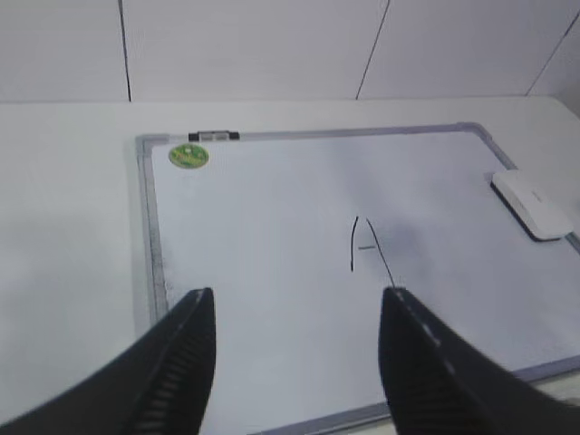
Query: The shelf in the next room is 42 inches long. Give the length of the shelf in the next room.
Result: 42 inches
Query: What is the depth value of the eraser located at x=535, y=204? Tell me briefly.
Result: 63.8 centimetres or so.
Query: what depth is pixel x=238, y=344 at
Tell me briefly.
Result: Depth: 45.0 centimetres.
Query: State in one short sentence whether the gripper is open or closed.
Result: The gripper is open.
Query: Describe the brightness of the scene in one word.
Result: Bright
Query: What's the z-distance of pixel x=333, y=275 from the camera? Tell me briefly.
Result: Estimated at 52.9 centimetres.
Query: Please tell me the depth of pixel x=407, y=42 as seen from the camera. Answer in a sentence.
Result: The depth is 74.5 centimetres.
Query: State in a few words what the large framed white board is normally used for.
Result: Writing and drawing with markers
